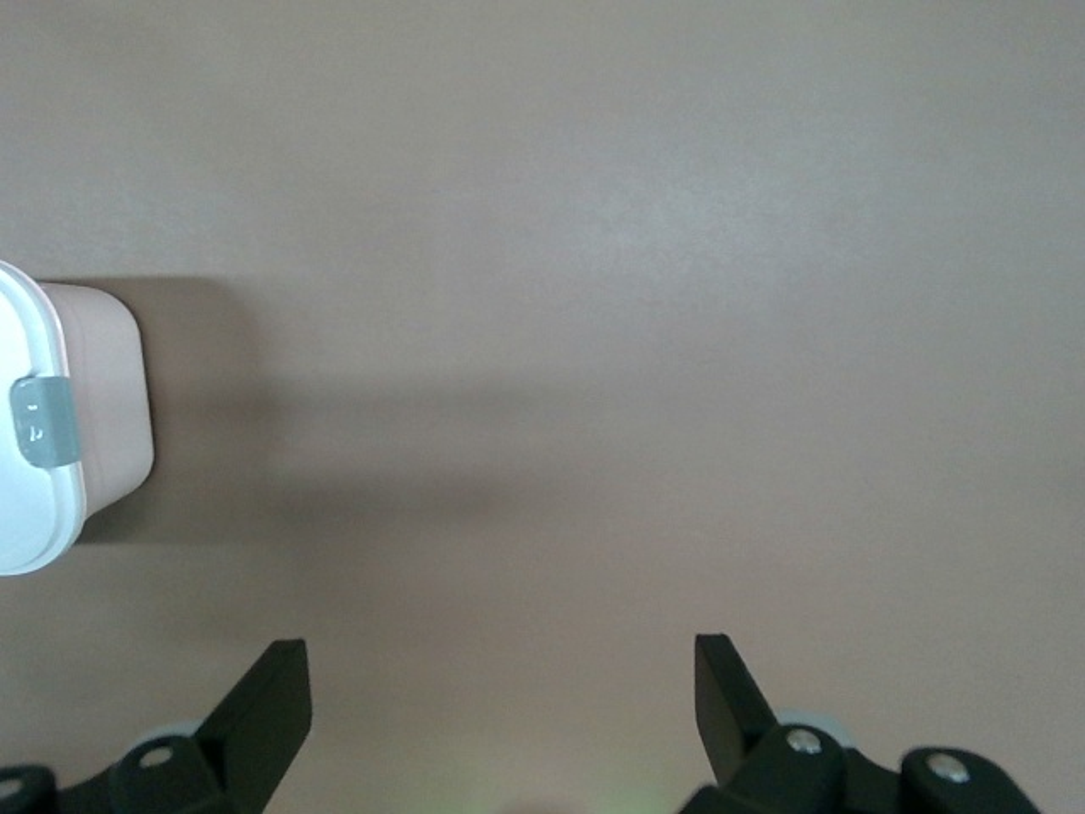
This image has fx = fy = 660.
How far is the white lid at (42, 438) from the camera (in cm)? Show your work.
Physical size ≈ 20.5 cm
Opposite edges: (42, 292), (42, 565)
Size in the image = 565 - 292 = 273 px
Distance = focal length · physical size / size in the image = 660 · 20.5 / 273 = 49.6 cm
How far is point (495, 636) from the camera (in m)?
0.646
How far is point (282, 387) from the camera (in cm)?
61.3
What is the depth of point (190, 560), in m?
0.647
